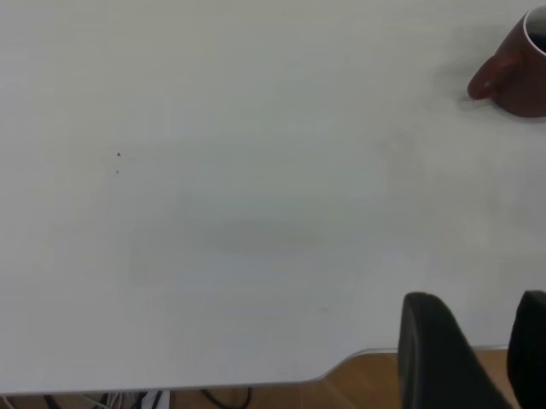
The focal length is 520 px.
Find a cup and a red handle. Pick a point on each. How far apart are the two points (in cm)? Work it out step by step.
Cup: at (510, 78), depth ≈ 53.8 cm
Red handle: at (499, 66), depth ≈ 52.0 cm
Offset across the image ≈ 2.0 cm
Depth offset = 53.8 - 52.0 = 1.8 cm
Straight-line distance = √(offset across the image² + depth offset²) = √(2.0² + 1.8²) = 2.7 cm
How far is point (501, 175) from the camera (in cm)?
54.7
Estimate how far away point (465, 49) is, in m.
0.619
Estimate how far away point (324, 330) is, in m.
0.475
